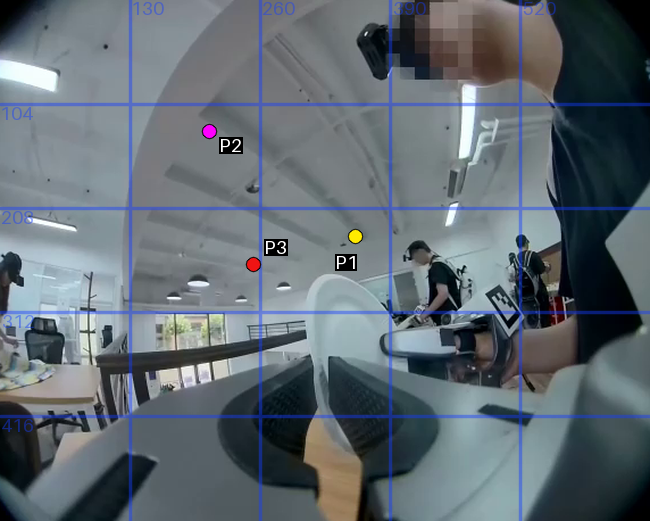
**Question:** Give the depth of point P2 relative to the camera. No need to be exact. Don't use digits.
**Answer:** One hundred ninety-nine centimetres.

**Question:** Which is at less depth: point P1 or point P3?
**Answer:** Point P1.

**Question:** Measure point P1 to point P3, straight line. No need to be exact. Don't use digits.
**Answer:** Four hundred twenty-eight centimetres.

